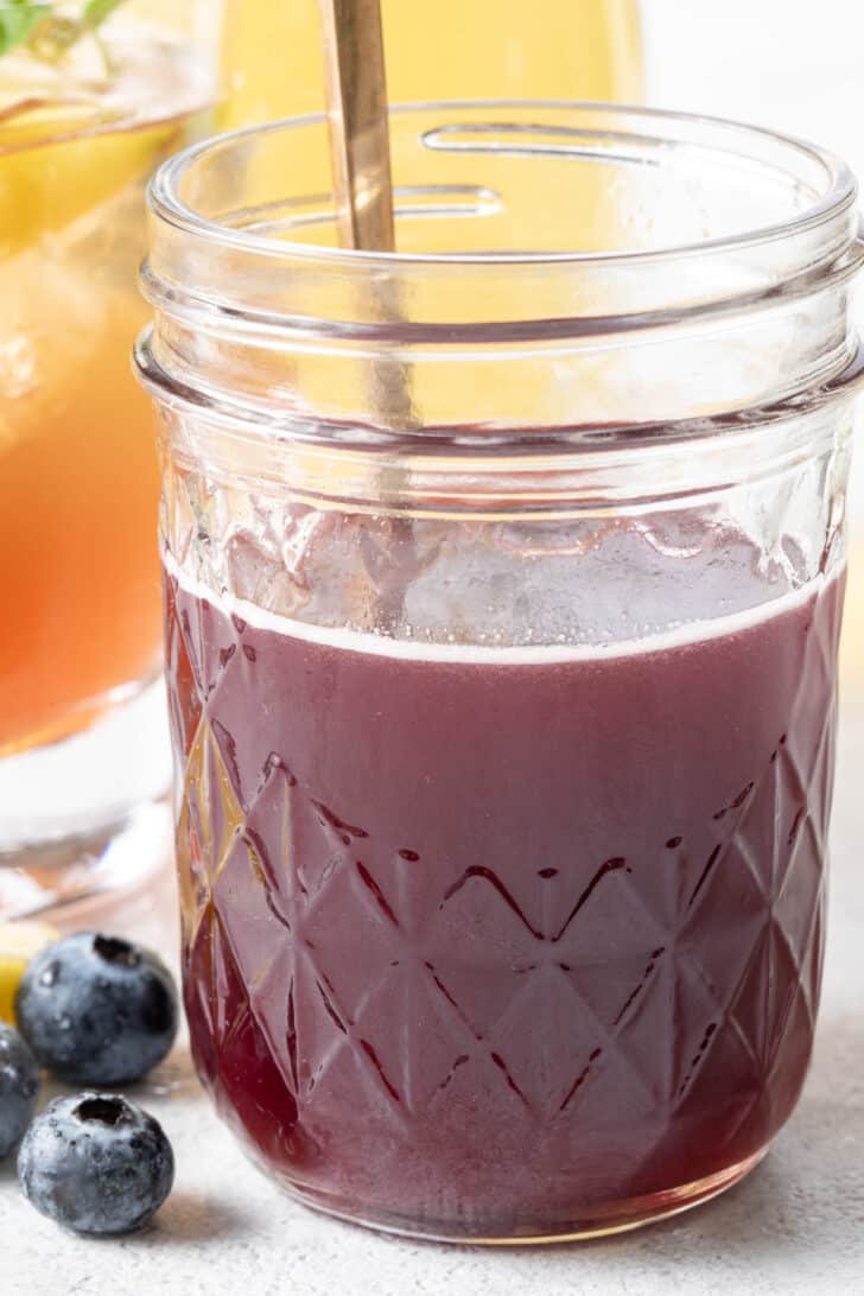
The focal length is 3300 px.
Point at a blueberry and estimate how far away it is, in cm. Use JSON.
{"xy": [97, 1010], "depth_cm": 34.9}
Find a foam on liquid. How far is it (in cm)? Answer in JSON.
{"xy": [489, 649], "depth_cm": 30.1}
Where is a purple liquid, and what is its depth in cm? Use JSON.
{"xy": [503, 906], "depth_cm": 30.9}
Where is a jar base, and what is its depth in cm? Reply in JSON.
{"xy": [556, 1234], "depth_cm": 31.9}
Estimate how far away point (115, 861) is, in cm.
40.9
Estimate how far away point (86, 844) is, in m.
0.408
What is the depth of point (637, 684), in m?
0.302
